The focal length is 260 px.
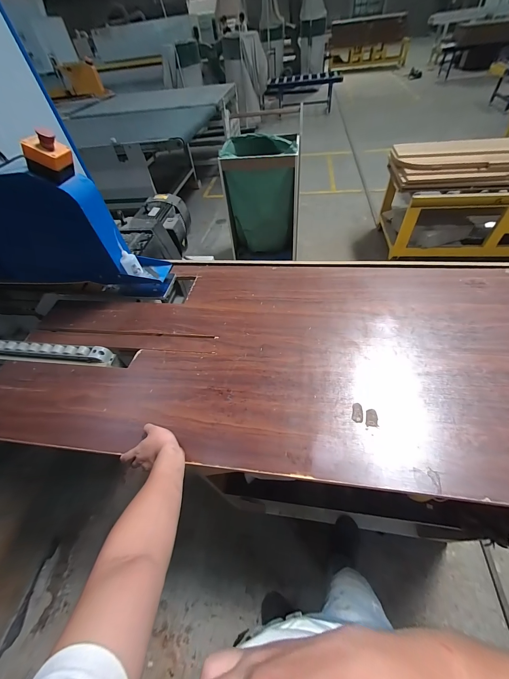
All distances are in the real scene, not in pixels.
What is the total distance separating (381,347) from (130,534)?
66.2 centimetres

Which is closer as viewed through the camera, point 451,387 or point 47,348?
point 451,387

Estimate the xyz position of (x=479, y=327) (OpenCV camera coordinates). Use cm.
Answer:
(61.2, -3.2, 71.2)

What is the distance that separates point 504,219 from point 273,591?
102.60 inches

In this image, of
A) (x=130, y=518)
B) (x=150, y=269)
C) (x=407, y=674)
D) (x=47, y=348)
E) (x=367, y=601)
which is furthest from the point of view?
(x=150, y=269)

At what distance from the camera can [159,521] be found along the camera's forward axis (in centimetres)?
37.5

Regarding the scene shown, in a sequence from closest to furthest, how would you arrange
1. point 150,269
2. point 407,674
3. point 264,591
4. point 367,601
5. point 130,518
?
point 407,674, point 130,518, point 367,601, point 150,269, point 264,591

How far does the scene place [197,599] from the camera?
3.473ft

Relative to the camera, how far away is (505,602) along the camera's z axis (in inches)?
38.09

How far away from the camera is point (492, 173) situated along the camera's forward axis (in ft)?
5.977

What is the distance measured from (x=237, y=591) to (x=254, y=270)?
1.300 metres

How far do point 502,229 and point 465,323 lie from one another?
185.4 centimetres

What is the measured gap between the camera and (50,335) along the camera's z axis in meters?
0.834

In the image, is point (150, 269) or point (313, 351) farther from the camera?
point (150, 269)

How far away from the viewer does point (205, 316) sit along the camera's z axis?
83.3cm

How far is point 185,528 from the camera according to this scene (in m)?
1.139

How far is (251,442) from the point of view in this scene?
58.1cm

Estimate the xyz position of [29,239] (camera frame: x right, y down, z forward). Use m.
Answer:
(-0.880, -0.389, 1.025)

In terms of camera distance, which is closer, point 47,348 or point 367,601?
point 367,601

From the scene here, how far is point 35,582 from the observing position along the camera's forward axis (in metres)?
1.167

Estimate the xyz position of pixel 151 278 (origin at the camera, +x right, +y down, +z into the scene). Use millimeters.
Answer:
(-349, -207, 887)

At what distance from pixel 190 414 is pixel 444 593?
1243 millimetres

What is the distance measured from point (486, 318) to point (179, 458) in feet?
2.844
